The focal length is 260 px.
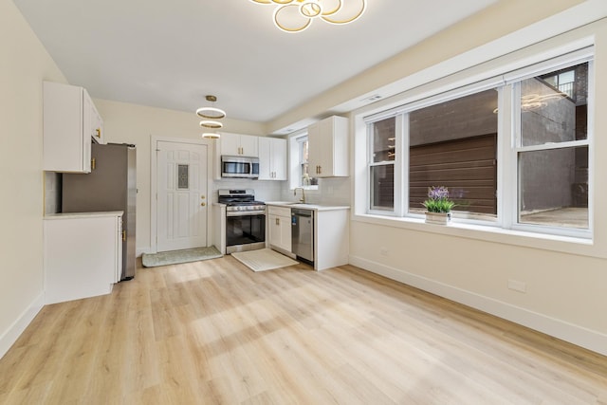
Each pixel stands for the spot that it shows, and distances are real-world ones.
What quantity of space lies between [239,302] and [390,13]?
3.14 metres

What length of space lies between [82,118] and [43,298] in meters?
1.96

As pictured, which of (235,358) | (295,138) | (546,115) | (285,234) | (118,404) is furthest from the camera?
(295,138)

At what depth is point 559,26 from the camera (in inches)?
79.4

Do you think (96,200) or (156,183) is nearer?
(96,200)

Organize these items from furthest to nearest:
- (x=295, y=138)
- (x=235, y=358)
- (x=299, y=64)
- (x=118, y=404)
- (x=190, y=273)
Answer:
(x=295, y=138), (x=190, y=273), (x=299, y=64), (x=235, y=358), (x=118, y=404)

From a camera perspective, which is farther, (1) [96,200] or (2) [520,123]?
(1) [96,200]

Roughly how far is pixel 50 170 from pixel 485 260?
4.56 meters

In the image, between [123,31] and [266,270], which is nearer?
[123,31]

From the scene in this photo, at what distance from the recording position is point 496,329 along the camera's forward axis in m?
2.26

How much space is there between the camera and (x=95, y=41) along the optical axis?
2711 millimetres

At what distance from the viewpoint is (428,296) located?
2965mm

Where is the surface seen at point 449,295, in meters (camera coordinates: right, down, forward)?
(1.60, 1.02, 2.88)

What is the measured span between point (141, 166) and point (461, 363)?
530 centimetres

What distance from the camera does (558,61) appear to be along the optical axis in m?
2.28

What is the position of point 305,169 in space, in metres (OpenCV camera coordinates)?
(0.05, -0.74, 5.84)

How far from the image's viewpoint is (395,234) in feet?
11.5

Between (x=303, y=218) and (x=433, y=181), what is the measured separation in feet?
6.42

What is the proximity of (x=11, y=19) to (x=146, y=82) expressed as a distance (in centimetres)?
160

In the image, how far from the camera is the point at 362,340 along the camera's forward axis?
2117 millimetres

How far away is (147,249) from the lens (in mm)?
4797

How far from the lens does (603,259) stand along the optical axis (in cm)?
195

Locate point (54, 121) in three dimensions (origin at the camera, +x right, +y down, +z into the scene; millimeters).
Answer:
(-2620, -848, 2762)
